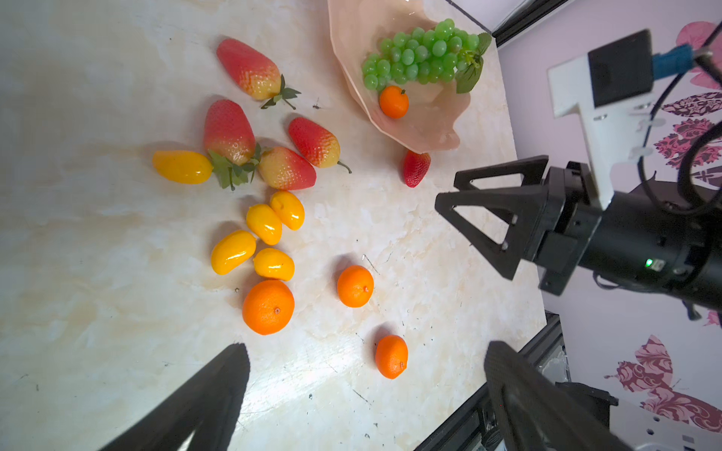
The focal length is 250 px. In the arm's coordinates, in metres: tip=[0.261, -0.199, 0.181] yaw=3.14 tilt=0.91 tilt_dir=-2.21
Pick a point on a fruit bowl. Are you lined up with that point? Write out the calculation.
Fruit bowl: pixel (364, 21)
Where the gripper would land, going straight down: (259, 316)
Error right in the picture ~ 0.112 m
Error up in the picture ~ 0.350 m
Picture right, in the arm's axes = (cos(yaw), sin(yaw)) = (cos(3.14), sin(3.14)) = (-1.000, 0.002)
Picture up, in the arm's axes = (-sin(yaw), cos(yaw)) = (-0.002, -1.000)
Move = error right * picture right + error up * picture up = 0.112 * (-1.000, 0.002) + 0.350 * (-0.002, -1.000) = (-0.113, -0.350) m
Goal = tip + move = (0.261, -0.199) + (-0.113, -0.350) = (0.148, -0.549) m
Distance to move = sqrt((-0.113)**2 + (-0.350)**2) = 0.368 m
Lined up (within 0.02 m)? 0.368 >= 0.02, so no
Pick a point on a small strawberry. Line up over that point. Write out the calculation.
Small strawberry: pixel (287, 171)
Where the gripper would land, going straight down: (259, 316)
Error right in the picture ~ 0.015 m
Error up in the picture ~ 0.119 m
Picture right, in the arm's axes = (cos(yaw), sin(yaw)) = (cos(3.14), sin(3.14)) = (-1.000, 0.002)
Picture up, in the arm's axes = (-sin(yaw), cos(yaw)) = (-0.002, -1.000)
Move = error right * picture right + error up * picture up = 0.015 * (-1.000, 0.002) + 0.119 * (-0.002, -1.000) = (-0.015, -0.119) m
Goal = tip + move = (0.261, -0.199) + (-0.015, -0.119) = (0.246, -0.318) m
Distance to move = sqrt((-0.015)**2 + (-0.119)**2) = 0.120 m
Lined up to begin with (within 0.02 m)? 0.120 >= 0.02, so no
